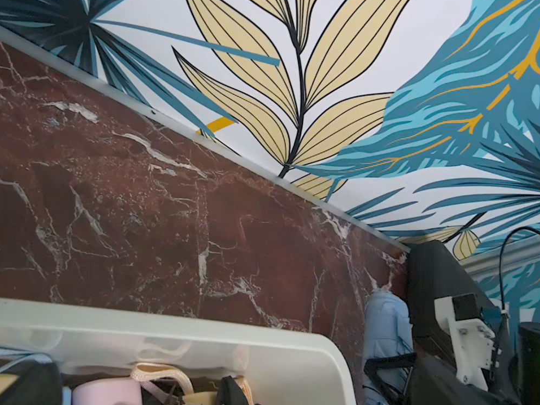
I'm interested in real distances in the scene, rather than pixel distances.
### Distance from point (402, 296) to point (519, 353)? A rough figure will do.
0.35 m

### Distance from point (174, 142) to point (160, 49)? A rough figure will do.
0.11 m

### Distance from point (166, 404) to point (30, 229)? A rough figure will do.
0.18 m

